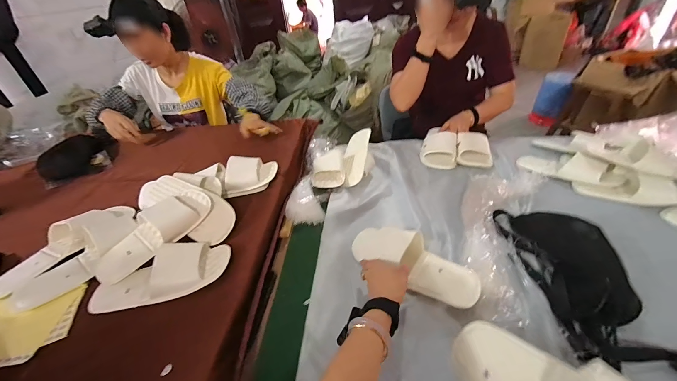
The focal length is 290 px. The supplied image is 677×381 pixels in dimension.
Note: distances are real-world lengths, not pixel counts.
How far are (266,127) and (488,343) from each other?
76.2 centimetres

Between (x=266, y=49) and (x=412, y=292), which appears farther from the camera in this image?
(x=266, y=49)

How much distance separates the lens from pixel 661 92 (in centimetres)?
163.1

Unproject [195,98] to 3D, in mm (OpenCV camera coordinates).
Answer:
(-592, -380, 1184)

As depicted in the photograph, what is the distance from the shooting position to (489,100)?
111.7 centimetres

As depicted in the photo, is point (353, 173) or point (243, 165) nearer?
point (243, 165)

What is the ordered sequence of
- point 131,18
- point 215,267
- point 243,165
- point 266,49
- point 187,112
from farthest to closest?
point 266,49, point 187,112, point 131,18, point 243,165, point 215,267

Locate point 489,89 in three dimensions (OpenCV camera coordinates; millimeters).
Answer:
(583, -389, 1105)

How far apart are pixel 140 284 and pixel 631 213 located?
1.109 meters

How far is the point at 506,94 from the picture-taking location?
1.090 metres

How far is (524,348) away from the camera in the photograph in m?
0.383

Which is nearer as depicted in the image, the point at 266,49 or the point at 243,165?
the point at 243,165

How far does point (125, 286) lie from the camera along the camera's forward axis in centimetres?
50.4

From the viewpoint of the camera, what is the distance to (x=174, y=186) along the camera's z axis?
626mm

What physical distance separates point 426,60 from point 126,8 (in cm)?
99.4

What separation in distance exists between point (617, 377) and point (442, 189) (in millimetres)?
542

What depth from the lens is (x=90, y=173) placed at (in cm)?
91.8

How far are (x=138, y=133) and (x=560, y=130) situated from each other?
2775 millimetres

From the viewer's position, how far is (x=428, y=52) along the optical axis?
37.81 inches

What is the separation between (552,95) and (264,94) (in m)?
2.270

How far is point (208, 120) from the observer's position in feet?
3.980

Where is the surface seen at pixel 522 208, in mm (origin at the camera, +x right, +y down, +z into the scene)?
(468, 45, 731)

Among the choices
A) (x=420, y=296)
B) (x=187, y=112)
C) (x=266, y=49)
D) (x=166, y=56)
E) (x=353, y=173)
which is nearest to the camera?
(x=420, y=296)
